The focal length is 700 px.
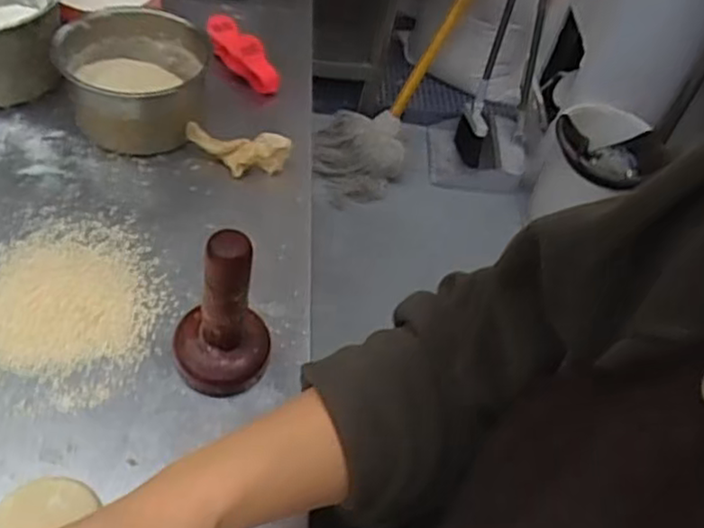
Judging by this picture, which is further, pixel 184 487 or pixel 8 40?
pixel 8 40

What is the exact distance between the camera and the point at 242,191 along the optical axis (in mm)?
628

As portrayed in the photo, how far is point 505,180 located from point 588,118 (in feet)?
0.835

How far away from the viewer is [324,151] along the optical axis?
5.854 ft

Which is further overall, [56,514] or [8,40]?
[8,40]

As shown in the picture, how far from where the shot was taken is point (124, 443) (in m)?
0.456

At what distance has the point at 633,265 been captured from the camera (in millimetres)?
265

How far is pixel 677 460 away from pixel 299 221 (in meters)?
0.427

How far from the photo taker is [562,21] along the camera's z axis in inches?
81.20

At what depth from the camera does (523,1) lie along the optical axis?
193.7 cm

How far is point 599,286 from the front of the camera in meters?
0.271

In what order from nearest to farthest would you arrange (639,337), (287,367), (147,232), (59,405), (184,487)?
(639,337)
(184,487)
(59,405)
(287,367)
(147,232)

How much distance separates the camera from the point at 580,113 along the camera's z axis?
1.799m

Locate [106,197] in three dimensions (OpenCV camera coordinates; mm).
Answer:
(-209, -57, 590)

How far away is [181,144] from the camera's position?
63.8cm

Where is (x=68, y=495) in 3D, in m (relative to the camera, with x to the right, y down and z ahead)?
(-0.171, 0.139, 0.416)

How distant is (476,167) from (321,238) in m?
0.486

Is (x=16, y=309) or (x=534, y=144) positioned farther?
(x=534, y=144)

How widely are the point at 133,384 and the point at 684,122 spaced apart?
1.671 metres

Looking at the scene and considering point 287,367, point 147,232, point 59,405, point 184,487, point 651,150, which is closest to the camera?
point 184,487

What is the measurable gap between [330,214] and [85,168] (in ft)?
3.725

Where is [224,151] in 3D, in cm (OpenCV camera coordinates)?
(-11.6, -10.2, 63.2)

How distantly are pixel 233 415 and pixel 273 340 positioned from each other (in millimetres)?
69
